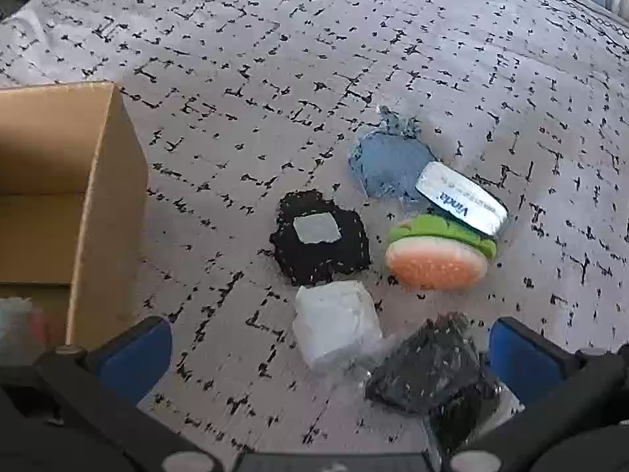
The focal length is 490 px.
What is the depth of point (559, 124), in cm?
40.1
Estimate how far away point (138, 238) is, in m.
0.269
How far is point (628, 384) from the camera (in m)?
0.077
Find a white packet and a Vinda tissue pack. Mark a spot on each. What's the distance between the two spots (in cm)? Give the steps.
White packet: pixel (338, 325), depth: about 24.0 cm
Vinda tissue pack: pixel (463, 200), depth: about 25.9 cm
Difference in the image plane: about 9.2 cm
Depth difference = 25.9 - 24.0 = 1.9 cm
Total distance = sqrt(difference in the image plane^2 + depth difference^2) = sqrt(9.2^2 + 1.9^2) = 9.4 cm
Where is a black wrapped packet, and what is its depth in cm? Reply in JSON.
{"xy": [437, 371], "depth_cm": 22.6}
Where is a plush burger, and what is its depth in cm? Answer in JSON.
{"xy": [437, 256], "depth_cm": 26.1}
